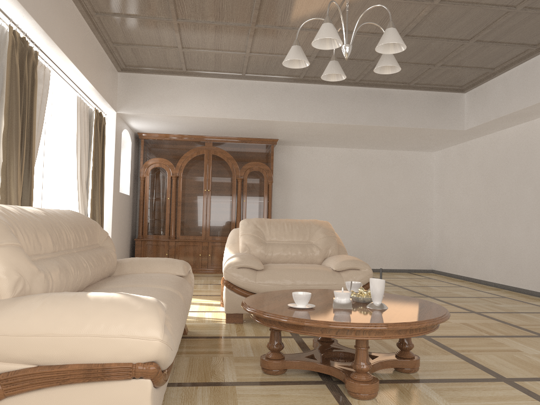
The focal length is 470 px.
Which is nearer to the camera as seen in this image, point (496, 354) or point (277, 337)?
point (277, 337)

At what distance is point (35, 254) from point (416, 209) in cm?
781

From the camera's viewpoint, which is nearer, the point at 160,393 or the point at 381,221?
the point at 160,393

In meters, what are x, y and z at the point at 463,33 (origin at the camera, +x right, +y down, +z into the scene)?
(2.04, -1.78, 4.94)

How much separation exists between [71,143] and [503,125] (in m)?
5.92

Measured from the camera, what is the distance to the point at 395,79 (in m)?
6.52

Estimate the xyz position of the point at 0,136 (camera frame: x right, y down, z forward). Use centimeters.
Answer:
(-195, -48, 339)

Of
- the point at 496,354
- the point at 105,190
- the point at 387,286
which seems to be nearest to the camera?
the point at 496,354

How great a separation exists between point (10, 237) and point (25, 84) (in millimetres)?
2282

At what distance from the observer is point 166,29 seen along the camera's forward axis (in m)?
5.02

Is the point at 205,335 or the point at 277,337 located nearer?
the point at 277,337

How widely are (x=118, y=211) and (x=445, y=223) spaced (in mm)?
5610

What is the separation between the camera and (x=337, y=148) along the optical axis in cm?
874

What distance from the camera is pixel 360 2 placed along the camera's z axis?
4.31 meters

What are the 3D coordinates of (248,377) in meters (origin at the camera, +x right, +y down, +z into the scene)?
(-0.12, 0.95, 2.53)

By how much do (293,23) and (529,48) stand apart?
2.70 metres

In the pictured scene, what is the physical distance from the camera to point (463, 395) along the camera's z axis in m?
2.34

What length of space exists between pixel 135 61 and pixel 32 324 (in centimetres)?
515

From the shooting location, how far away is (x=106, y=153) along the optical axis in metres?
6.30

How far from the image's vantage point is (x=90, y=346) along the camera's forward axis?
5.06ft

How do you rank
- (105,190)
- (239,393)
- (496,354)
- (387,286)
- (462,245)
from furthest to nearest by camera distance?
(462,245)
(387,286)
(105,190)
(496,354)
(239,393)

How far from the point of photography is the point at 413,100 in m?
6.84

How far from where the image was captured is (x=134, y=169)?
7884mm
